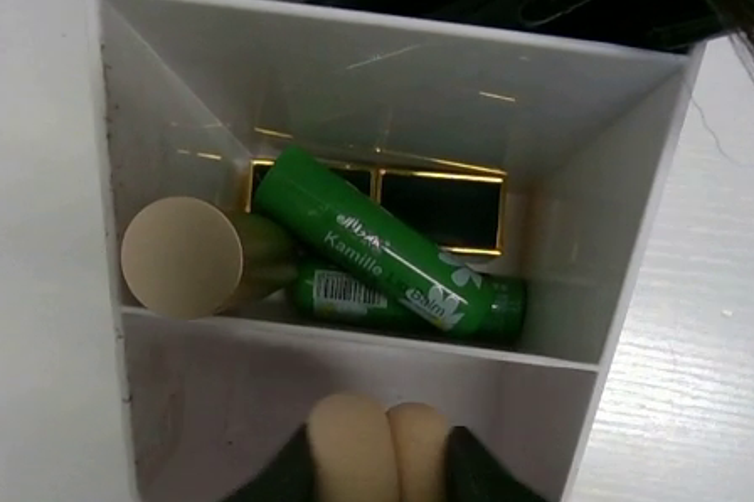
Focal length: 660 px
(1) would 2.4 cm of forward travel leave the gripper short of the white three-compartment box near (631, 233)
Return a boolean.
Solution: false
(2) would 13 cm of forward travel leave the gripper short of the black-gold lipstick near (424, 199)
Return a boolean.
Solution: false
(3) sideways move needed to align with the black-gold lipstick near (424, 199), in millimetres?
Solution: 12 mm to the right
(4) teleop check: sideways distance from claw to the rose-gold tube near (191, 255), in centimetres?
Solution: 3.2 cm to the left
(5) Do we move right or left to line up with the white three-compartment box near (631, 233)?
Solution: right
